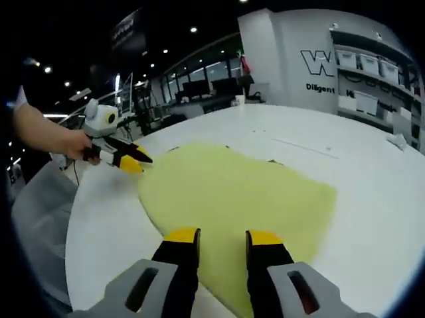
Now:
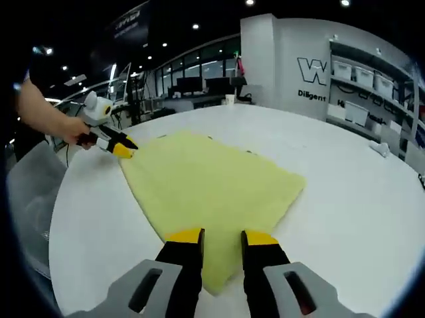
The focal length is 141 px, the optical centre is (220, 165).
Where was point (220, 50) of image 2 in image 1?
[222, 51]
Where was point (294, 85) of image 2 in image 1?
[301, 79]
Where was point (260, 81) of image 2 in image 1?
[267, 79]
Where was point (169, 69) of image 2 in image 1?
[174, 75]
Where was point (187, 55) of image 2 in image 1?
[190, 59]
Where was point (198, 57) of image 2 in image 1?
[201, 60]
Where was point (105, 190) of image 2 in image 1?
[118, 216]
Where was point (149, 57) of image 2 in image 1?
[152, 65]
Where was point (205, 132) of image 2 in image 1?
[220, 140]
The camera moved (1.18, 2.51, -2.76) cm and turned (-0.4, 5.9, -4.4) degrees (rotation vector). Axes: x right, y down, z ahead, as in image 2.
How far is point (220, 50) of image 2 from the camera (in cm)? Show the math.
Same point in image 1: (222, 51)
Lens distortion: too large to triangulate
Estimated depth ≈ 299.0 cm
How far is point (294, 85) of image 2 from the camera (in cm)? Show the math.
Same point in image 1: (301, 79)
Lens distortion: too large to triangulate
Estimated depth ≈ 193.1 cm
